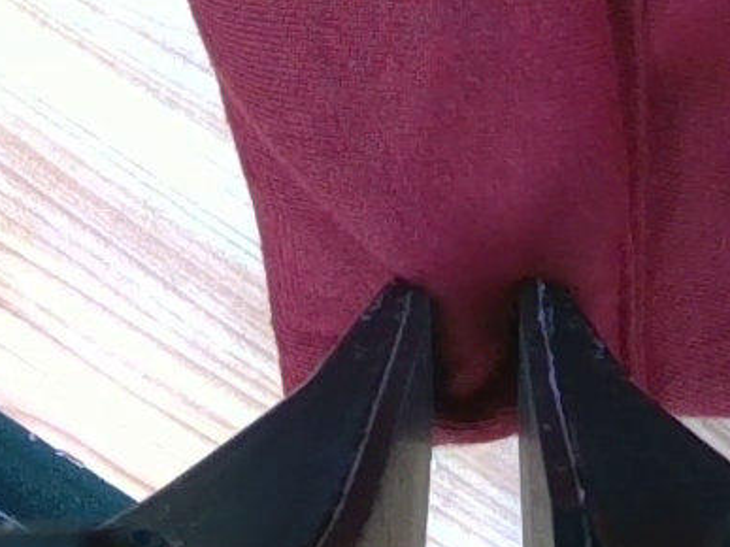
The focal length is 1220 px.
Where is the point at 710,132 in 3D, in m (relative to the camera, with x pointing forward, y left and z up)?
(0.137, -0.040, 0.016)

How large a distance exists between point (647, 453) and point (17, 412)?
0.427 ft

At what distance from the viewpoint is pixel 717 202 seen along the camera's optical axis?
5.51 inches

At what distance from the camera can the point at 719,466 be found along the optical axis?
0.293ft

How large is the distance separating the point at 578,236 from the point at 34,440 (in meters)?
0.105

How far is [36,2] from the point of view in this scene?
0.164 m

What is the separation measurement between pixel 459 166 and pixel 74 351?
0.258 ft

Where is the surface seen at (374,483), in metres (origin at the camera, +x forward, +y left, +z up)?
(0.090, -0.001, -0.015)

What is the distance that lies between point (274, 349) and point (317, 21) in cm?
5.6

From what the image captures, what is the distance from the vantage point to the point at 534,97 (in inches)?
5.14

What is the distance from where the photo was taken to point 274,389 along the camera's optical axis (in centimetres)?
17.9

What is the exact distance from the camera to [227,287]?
17.4 centimetres

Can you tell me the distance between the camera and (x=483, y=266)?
5.51 inches

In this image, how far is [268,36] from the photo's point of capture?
139 mm

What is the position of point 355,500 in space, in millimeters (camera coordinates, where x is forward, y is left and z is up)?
(85, 0, -15)

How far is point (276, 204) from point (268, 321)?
25 millimetres

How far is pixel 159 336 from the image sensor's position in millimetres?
182

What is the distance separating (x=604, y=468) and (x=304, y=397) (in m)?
0.030
